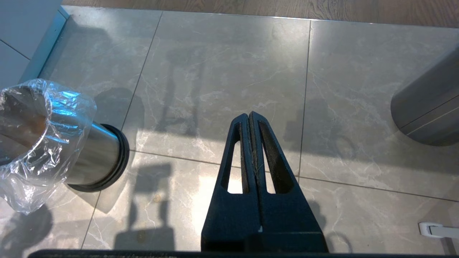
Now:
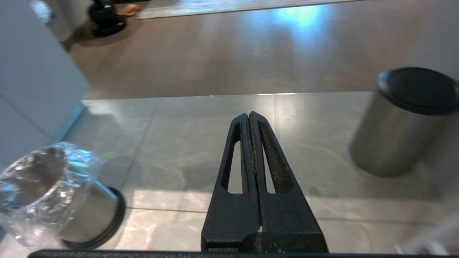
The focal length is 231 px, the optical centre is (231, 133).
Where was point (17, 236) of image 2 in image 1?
[6, 198]
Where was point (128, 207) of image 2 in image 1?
[132, 149]
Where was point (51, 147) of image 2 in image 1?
[27, 86]
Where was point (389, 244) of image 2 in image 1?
[415, 219]
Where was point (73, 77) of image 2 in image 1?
out of view
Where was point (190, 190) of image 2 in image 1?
[200, 137]
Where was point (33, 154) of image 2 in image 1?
[5, 94]
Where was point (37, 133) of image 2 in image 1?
[10, 54]
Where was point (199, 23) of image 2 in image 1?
out of view
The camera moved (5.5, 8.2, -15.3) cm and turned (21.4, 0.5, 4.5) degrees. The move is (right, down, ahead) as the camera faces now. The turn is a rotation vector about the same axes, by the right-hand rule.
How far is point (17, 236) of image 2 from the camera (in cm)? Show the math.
Match in image 1: (6, 198)
Lens distortion: small
Without the rotation = (6, 198) rotated by (-21.4, -0.5, -4.5) degrees = (-39, 333)
Disparity in y = 333 − 236 = 97 px
Pixels from centre = 333 − 133 = 200 px
Depth = (focal length × move down − pixels from centre × move ahead) / disparity = (231 × 8.2 − 200 × (-15.3)) / 97 = (1894.2 − (-3060)) / 97 = 4954.2 / 97 = 51.1 cm
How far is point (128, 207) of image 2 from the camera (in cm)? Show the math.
Match in image 1: (132, 149)
Lens distortion: small
Without the rotation = (132, 149) rotated by (-21.4, -0.5, -4.5) degrees = (124, 252)
Disparity in y = 252 − 207 = 45 px
Pixels from centre = 252 − 133 = 119 px
Depth = (focal length × move down − pixels from centre × move ahead) / disparity = (231 × 8.2 − 119 × (-15.3)) / 45 = (1894.2 − (-1820.7)) / 45 = 3714.9 / 45 = 82.6 cm
